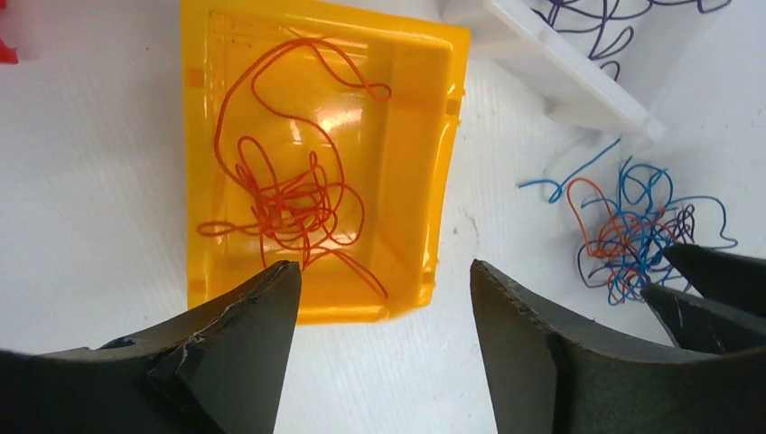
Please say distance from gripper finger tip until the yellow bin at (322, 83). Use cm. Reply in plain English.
Distance from the claw tips to the yellow bin at (322, 83) is estimated at 13.6cm.
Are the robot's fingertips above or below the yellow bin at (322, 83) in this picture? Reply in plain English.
In the picture, the robot's fingertips are below the yellow bin at (322, 83).
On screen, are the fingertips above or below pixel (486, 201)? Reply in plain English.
In the photo, the fingertips are below pixel (486, 201).
